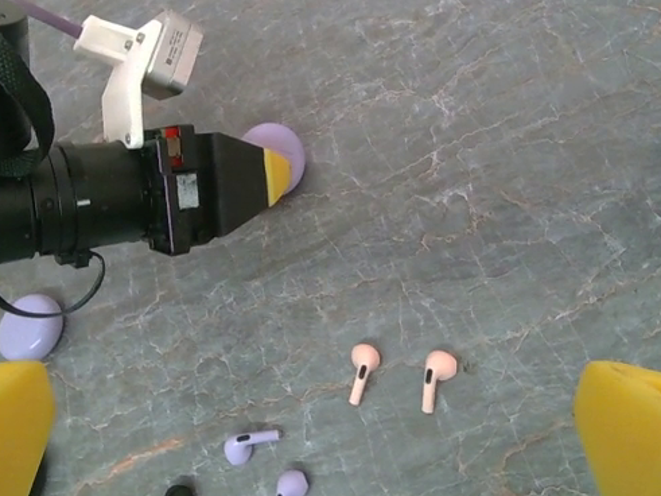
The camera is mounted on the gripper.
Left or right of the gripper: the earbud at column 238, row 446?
Left.
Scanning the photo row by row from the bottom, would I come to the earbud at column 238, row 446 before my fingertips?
Yes.
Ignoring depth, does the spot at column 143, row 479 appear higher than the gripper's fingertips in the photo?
No.
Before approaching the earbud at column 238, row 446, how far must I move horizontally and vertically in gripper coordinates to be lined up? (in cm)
Left 4.1 cm; down 18.7 cm.
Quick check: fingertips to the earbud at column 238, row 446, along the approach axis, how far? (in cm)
13.2 cm.
